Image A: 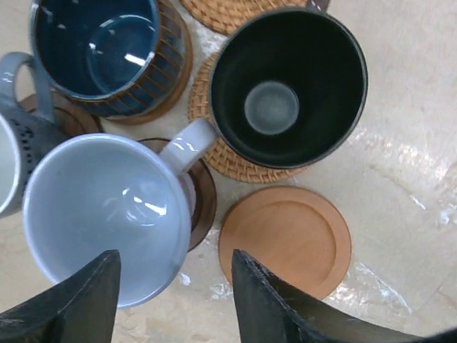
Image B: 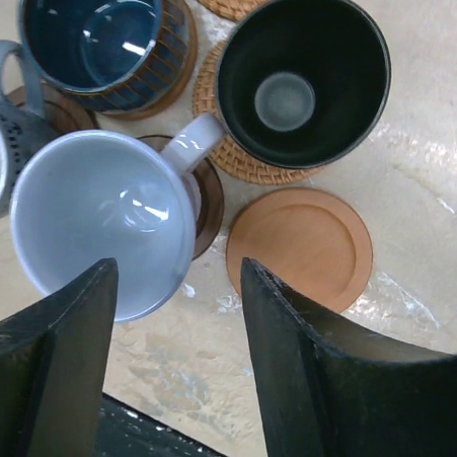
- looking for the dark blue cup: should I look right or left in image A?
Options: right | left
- left
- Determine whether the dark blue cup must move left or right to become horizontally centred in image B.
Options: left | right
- right
